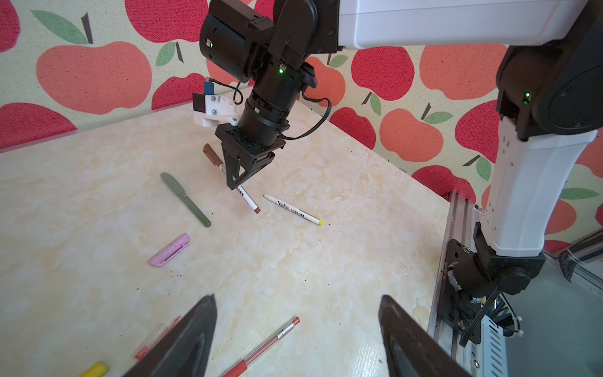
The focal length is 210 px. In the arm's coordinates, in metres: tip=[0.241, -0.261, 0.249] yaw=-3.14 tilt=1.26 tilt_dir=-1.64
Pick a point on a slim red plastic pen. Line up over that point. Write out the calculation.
Slim red plastic pen: pixel (264, 346)
Where the gripper would land: (250, 373)
Error right in the image ≈ 0.013 m
Error up in the image ≈ 0.025 m
Image right, in the arm's axes = (cos(yaw), sin(yaw)) = (cos(-3.14), sin(-3.14)) = (-1.000, -0.002)
Image up, in the arm's axes = (-sin(yaw), cos(yaw)) = (0.002, -1.000)
Move = error right · image right + error up · image up = 0.013 · (-1.000, -0.002) + 0.025 · (0.002, -1.000) = (-0.013, -0.025) m
New position = tip + move = (0.241, -0.261) + (-0.013, -0.025) = (0.228, -0.286) m
Length of the move = √((-0.013)² + (-0.025)²) = 0.028 m
Lined up before the move (within 0.02 m)? 0.028 ≥ 0.02, so no
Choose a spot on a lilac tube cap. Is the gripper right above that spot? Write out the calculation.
Lilac tube cap: pixel (170, 250)
Where the gripper would land: (250, 373)
Error right in the image ≈ -0.140 m
Error up in the image ≈ 0.128 m
Image right, in the arm's axes = (cos(yaw), sin(yaw)) = (cos(-3.14), sin(-3.14)) = (-1.000, -0.002)
Image up, in the arm's axes = (-sin(yaw), cos(yaw)) = (0.002, -1.000)
Move = error right · image right + error up · image up = -0.140 · (-1.000, -0.002) + 0.128 · (0.002, -1.000) = (0.140, -0.128) m
New position = tip + move = (0.241, -0.261) + (0.140, -0.128) = (0.381, -0.389) m
Length of the move = √(0.140² + (-0.128)²) = 0.190 m
Lined up (within 0.02 m)? 0.190 ≥ 0.02, so no
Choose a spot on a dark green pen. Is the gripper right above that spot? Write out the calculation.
Dark green pen: pixel (186, 199)
Where the gripper would land: (250, 373)
Error right in the image ≈ -0.148 m
Error up in the image ≈ 0.219 m
Image right, in the arm's axes = (cos(yaw), sin(yaw)) = (cos(-3.14), sin(-3.14)) = (-1.000, -0.002)
Image up, in the arm's axes = (-sin(yaw), cos(yaw)) = (0.002, -1.000)
Move = error right · image right + error up · image up = -0.148 · (-1.000, -0.002) + 0.219 · (0.002, -1.000) = (0.148, -0.219) m
New position = tip + move = (0.241, -0.261) + (0.148, -0.219) = (0.389, -0.480) m
Length of the move = √(0.148² + (-0.219)²) = 0.264 m
Lined up (within 0.02 m)? 0.264 ≥ 0.02, so no
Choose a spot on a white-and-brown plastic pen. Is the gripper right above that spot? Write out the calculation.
White-and-brown plastic pen: pixel (248, 200)
Where the gripper would land: (250, 373)
Error right in the image ≈ -0.040 m
Error up in the image ≈ 0.219 m
Image right, in the arm's axes = (cos(yaw), sin(yaw)) = (cos(-3.14), sin(-3.14)) = (-1.000, -0.002)
Image up, in the arm's axes = (-sin(yaw), cos(yaw)) = (0.002, -1.000)
Move = error right · image right + error up · image up = -0.040 · (-1.000, -0.002) + 0.219 · (0.002, -1.000) = (0.040, -0.219) m
New position = tip + move = (0.241, -0.261) + (0.040, -0.219) = (0.281, -0.480) m
Length of the move = √(0.040² + (-0.219)²) = 0.223 m
Lined up (within 0.02 m)? 0.223 ≥ 0.02, so no
